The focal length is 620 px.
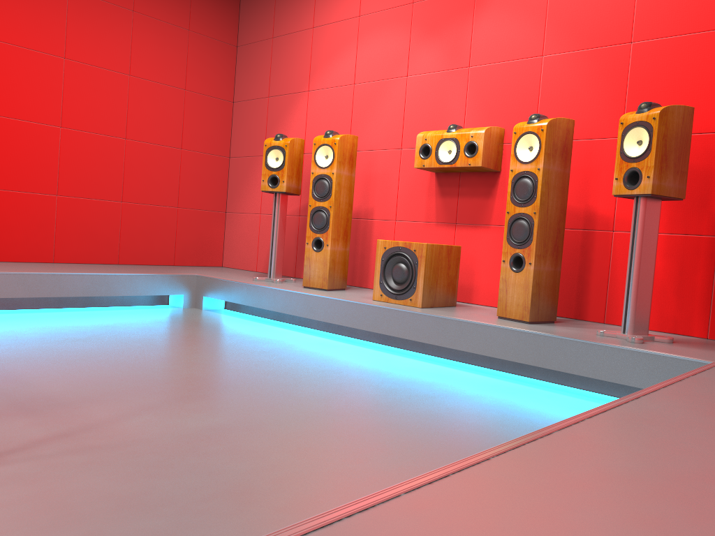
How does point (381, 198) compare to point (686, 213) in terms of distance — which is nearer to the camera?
point (686, 213)

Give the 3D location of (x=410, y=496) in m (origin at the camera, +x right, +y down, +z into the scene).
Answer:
(0.07, 0.32, 0.87)

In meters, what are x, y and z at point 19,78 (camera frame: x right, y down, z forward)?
(-2.35, -1.32, 4.30)

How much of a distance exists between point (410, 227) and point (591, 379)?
1787mm

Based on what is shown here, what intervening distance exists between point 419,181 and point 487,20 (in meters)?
1.08

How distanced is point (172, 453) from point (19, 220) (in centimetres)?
344

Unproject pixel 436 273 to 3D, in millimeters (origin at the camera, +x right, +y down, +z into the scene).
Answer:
(442, 29, 3484)

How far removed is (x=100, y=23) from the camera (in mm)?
4680

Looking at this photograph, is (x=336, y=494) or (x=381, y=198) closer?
(x=336, y=494)

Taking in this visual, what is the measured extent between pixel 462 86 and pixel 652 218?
1.67 m

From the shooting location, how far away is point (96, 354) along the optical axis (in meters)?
2.76

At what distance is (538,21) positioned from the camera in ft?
11.9

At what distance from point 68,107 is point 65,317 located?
174 cm

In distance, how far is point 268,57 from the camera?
5299mm

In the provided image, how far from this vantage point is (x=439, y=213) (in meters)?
4.08

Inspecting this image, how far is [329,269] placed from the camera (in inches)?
158

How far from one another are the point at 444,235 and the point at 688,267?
147cm

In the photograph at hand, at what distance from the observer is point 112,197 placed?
4874 mm

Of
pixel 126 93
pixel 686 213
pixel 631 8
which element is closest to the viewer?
pixel 686 213

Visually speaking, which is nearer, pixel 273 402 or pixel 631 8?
pixel 273 402

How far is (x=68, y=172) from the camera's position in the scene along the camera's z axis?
4.61 m

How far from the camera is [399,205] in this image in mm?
4312

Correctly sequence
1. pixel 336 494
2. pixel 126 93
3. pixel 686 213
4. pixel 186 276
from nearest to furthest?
1. pixel 336 494
2. pixel 686 213
3. pixel 186 276
4. pixel 126 93
